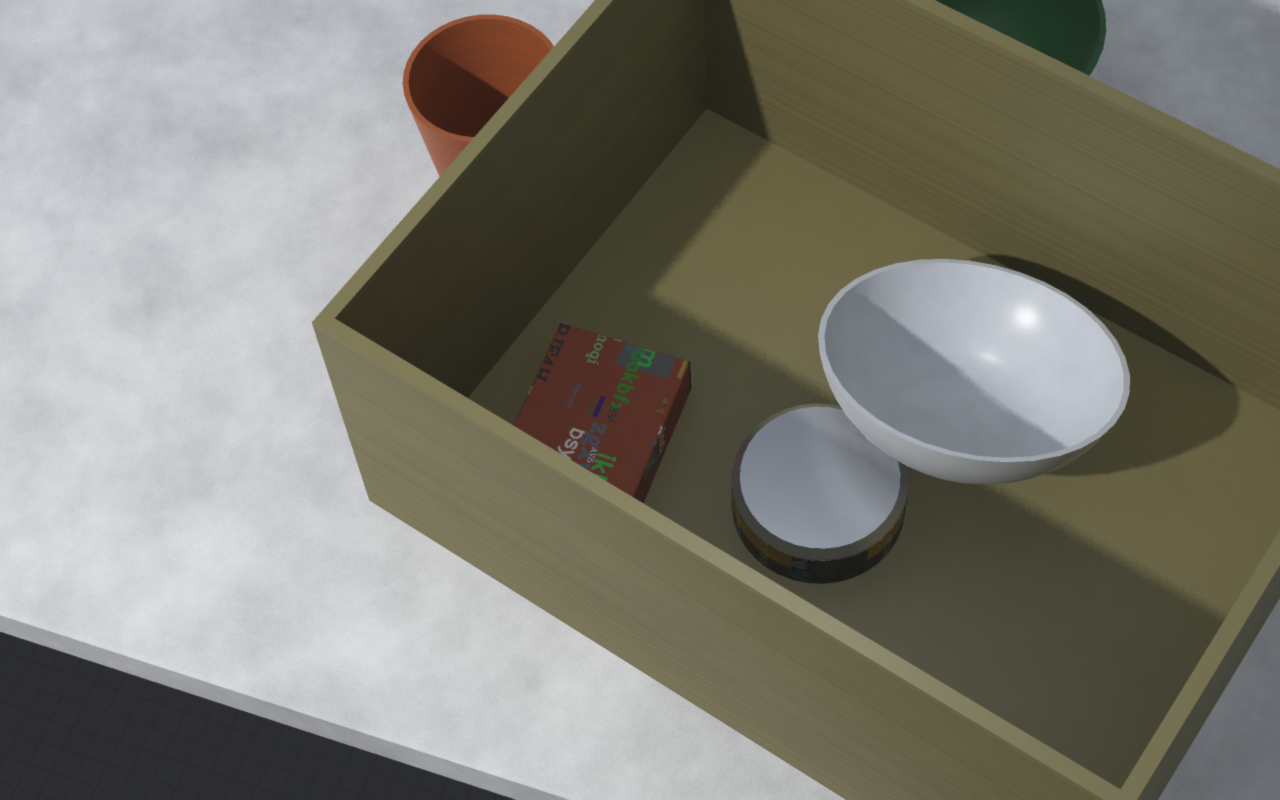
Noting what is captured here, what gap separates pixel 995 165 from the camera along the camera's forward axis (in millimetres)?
1108

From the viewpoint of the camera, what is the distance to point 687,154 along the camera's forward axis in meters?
1.216

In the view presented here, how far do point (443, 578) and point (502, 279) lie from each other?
0.150 metres

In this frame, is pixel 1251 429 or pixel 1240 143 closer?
pixel 1251 429

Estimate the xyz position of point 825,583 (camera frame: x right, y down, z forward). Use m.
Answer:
(0.090, 0.089, 1.081)

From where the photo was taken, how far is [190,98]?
1253mm

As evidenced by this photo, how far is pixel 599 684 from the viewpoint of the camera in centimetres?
106.8

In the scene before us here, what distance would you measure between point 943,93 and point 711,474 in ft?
0.719

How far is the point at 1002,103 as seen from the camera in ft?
3.498

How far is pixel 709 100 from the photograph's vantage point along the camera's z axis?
1223 millimetres

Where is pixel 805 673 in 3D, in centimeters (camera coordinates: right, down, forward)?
(7.0, 11.5, 94.1)

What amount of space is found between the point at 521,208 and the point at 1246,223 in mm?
341

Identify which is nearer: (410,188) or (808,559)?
(808,559)

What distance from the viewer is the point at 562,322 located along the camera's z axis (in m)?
1.166

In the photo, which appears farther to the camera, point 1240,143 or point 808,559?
point 1240,143

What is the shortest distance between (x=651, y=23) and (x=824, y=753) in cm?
36.9

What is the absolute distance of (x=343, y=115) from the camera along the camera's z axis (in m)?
1.243
